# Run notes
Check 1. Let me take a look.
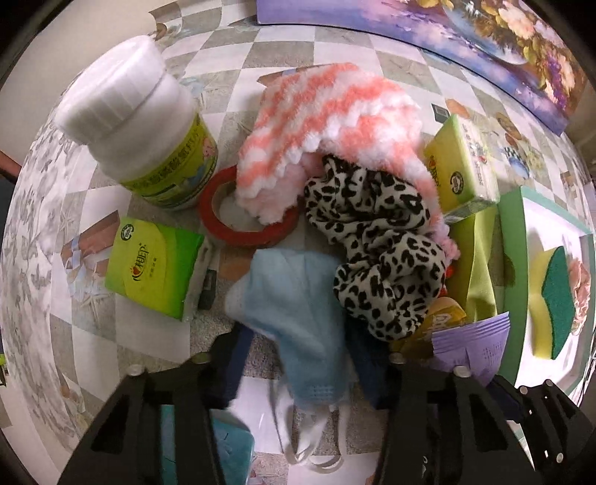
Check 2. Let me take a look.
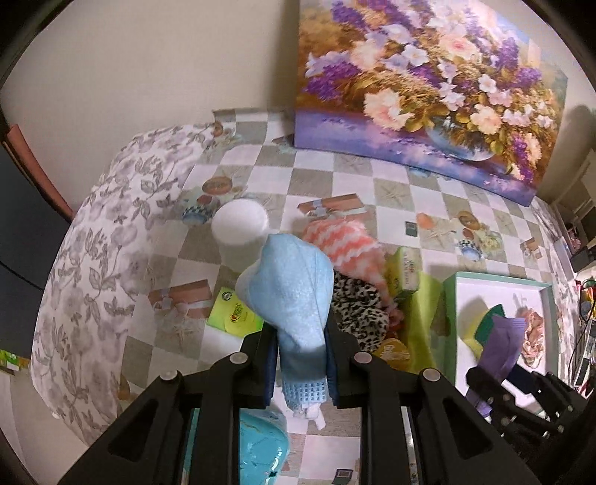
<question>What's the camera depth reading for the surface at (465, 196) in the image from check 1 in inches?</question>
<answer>3.1 in</answer>
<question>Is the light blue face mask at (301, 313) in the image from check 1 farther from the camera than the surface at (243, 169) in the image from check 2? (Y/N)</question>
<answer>N</answer>
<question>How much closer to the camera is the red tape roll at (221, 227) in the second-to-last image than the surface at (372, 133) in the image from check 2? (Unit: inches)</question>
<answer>8.6 in</answer>
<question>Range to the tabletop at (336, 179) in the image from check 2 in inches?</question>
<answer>13.7 in</answer>
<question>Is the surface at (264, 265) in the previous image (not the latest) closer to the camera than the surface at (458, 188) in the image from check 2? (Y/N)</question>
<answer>Y</answer>
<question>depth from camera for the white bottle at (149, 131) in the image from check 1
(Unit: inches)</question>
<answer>2.6 in</answer>
